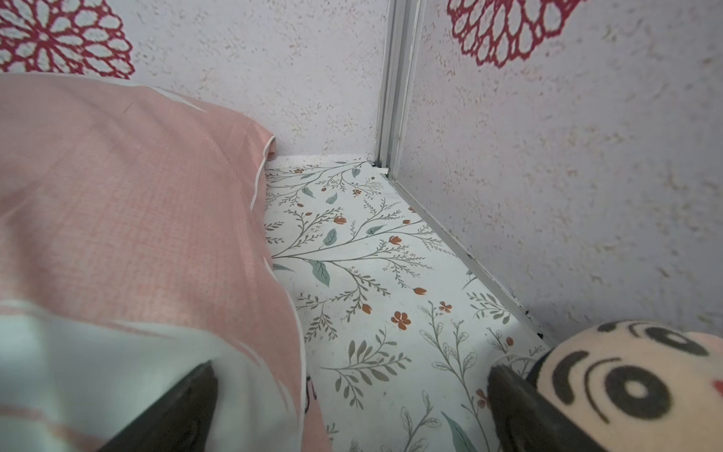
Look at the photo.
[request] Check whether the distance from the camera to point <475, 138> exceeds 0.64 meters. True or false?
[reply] false
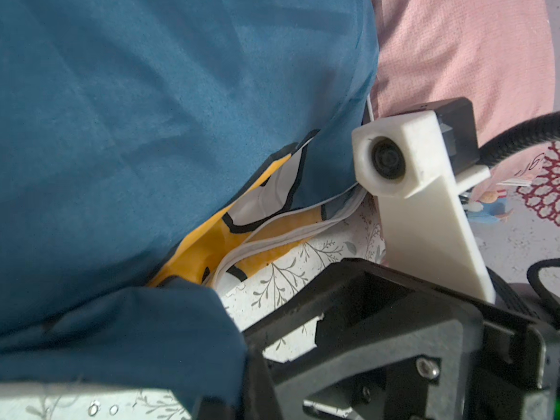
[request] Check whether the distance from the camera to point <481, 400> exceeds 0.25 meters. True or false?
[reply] false
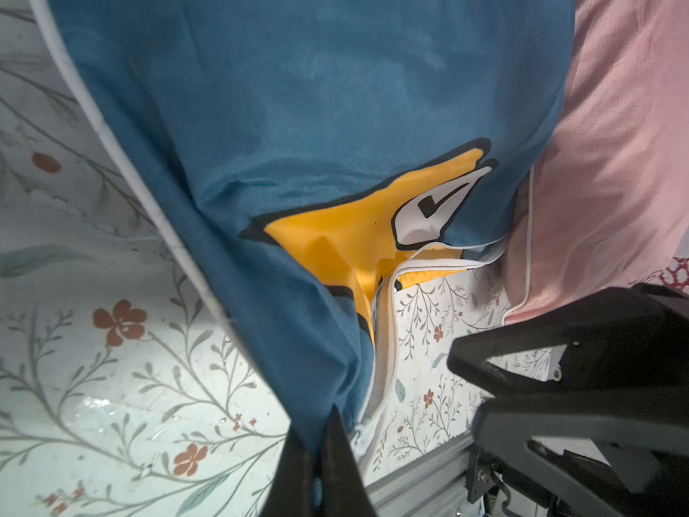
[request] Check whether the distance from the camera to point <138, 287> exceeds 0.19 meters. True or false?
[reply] false
